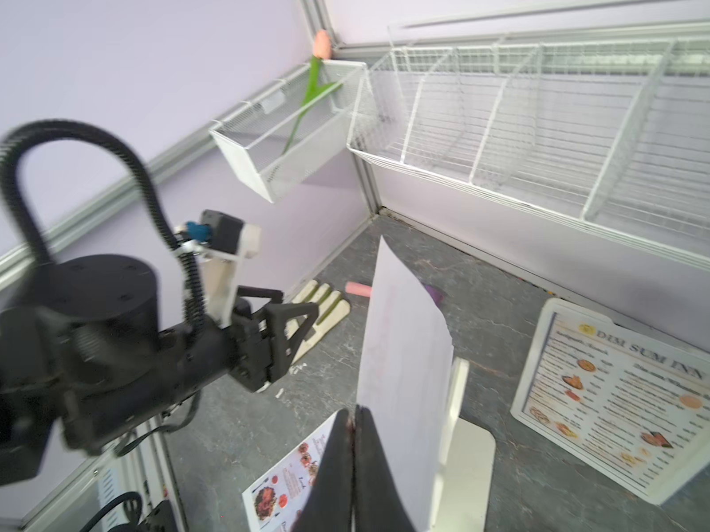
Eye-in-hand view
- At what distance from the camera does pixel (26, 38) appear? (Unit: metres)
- 0.361 m
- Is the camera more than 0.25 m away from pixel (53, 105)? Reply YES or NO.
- YES
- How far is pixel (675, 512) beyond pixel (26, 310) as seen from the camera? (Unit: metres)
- 0.214 m
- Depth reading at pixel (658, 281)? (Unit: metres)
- 0.426 m
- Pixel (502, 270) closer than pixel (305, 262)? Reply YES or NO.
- YES
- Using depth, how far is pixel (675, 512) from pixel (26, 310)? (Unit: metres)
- 0.637 m
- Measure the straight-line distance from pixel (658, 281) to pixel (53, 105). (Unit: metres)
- 0.870 m
